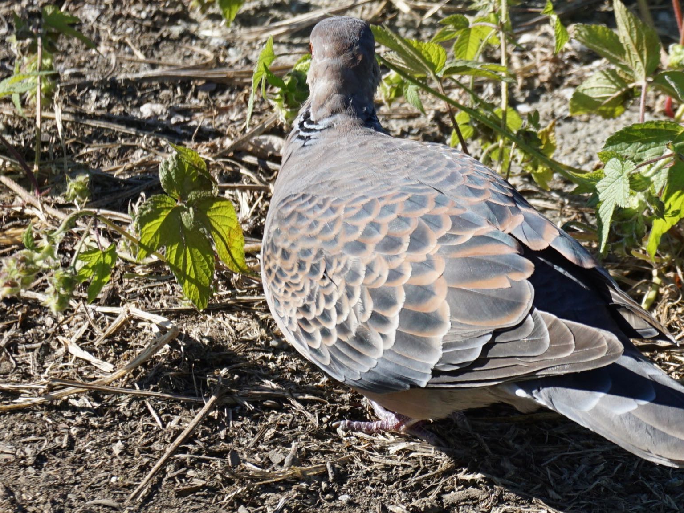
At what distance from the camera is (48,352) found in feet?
12.4

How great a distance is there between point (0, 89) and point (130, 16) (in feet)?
6.94

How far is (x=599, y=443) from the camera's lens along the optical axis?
137 inches

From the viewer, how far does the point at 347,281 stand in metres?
3.14

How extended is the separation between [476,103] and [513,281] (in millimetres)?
1887

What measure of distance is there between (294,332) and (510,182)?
85.0 inches

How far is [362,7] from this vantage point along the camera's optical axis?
5964mm

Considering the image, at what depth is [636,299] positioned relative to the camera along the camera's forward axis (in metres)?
4.20

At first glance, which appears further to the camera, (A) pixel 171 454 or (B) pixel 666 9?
(B) pixel 666 9

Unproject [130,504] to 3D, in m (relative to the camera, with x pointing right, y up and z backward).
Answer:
(-0.77, -0.90, -3.05)

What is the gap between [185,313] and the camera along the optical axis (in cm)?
400

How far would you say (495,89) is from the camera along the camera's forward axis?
542 cm

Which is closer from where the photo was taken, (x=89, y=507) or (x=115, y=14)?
(x=89, y=507)

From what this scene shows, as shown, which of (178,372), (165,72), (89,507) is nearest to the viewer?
(89,507)

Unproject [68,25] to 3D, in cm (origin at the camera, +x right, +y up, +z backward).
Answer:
(-158, 133, -483)

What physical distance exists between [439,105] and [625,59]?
1418 millimetres

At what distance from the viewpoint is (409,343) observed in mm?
2983

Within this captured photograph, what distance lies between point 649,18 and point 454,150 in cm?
236

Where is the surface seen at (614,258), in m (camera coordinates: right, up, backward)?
(1.42, -0.01, -4.33)

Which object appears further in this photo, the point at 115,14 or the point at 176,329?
the point at 115,14

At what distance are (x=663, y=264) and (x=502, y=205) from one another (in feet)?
4.53

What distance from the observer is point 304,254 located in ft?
10.9

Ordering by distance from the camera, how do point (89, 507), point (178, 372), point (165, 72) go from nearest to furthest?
1. point (89, 507)
2. point (178, 372)
3. point (165, 72)
